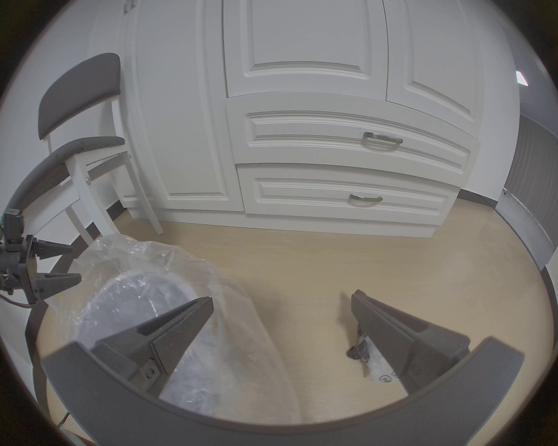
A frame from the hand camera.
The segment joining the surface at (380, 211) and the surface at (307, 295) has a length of 0.360m.
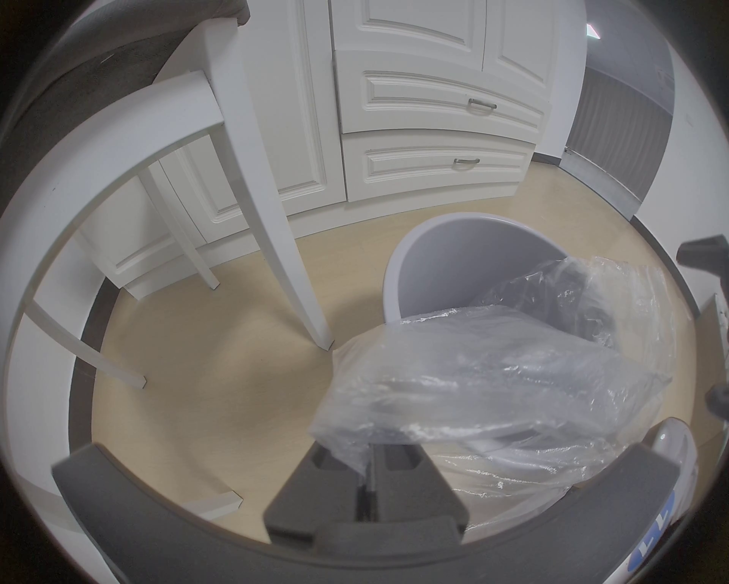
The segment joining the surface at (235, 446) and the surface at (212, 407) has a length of 0.089m.
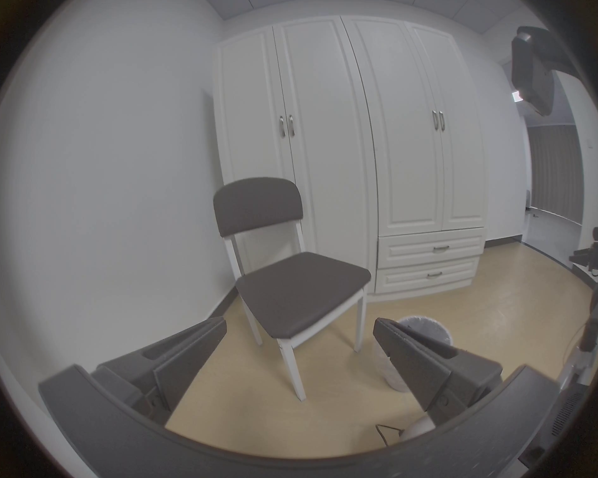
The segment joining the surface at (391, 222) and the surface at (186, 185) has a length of 1.150m.
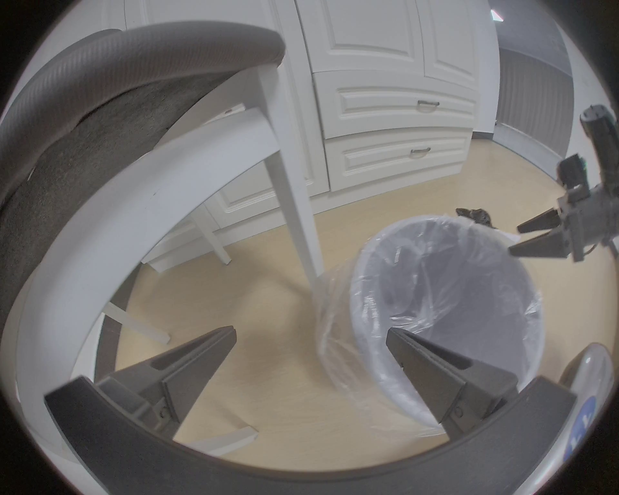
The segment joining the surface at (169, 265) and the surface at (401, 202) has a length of 0.982m.
